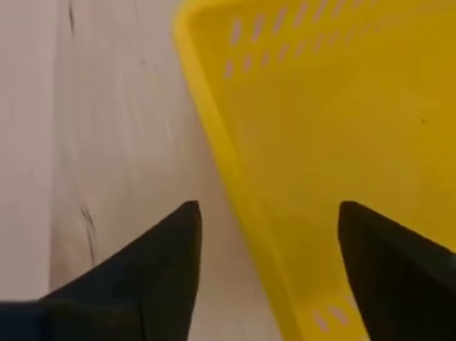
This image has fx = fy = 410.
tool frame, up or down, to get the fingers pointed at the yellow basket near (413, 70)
Move up.

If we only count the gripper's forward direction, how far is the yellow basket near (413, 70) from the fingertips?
I'd say 0.07 meters.

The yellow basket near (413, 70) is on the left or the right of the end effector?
Right!

